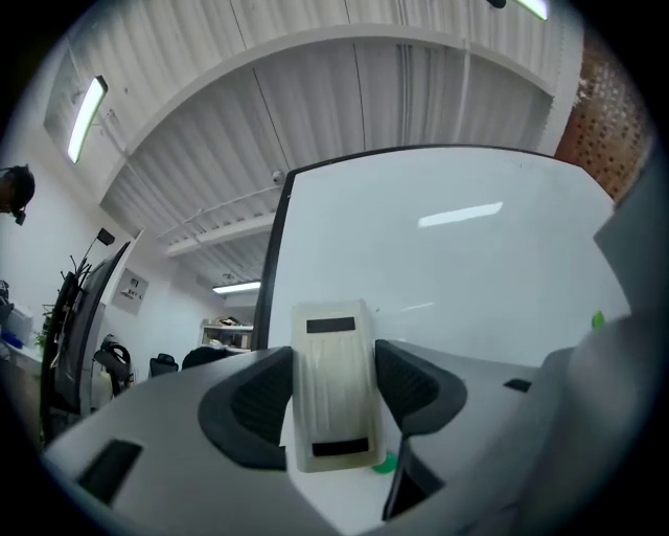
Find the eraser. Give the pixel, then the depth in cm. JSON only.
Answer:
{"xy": [331, 386], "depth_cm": 9.9}

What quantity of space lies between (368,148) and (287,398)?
1760 mm

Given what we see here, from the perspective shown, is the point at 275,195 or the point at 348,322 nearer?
the point at 348,322

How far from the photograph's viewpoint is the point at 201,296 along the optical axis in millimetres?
2415

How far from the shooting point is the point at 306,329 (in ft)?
0.37

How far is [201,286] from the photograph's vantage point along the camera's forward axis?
2490 millimetres

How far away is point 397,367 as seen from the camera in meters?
0.08

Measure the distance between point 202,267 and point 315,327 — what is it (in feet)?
11.46

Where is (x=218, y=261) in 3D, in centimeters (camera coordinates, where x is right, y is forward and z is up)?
(-205.2, 246.9, 7.2)

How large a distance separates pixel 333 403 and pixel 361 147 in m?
1.74

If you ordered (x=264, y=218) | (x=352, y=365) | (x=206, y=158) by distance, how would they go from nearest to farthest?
(x=352, y=365)
(x=206, y=158)
(x=264, y=218)

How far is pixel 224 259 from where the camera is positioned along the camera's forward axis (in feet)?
7.98

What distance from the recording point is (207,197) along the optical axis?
1516 mm

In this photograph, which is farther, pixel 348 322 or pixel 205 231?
pixel 205 231

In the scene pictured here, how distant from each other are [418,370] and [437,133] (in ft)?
6.45

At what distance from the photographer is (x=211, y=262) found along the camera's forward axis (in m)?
2.46

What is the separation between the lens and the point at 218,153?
3.755 ft

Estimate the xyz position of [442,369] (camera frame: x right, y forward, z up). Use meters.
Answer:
(0.055, 0.062, -0.053)
